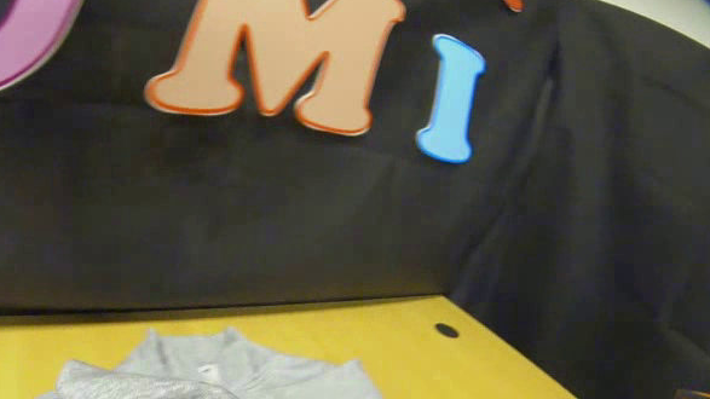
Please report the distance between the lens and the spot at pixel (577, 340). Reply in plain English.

Estimated at 825 mm.

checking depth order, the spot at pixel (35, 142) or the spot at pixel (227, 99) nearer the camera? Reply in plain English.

The spot at pixel (35, 142) is nearer the lens.

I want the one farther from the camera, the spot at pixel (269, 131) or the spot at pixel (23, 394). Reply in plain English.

The spot at pixel (269, 131) is the more distant one.

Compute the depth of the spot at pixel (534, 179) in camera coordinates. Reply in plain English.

Close to 925 mm.

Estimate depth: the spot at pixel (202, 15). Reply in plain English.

It's about 357 mm away.

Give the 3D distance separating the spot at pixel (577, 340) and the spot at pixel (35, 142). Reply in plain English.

Around 1136 mm.

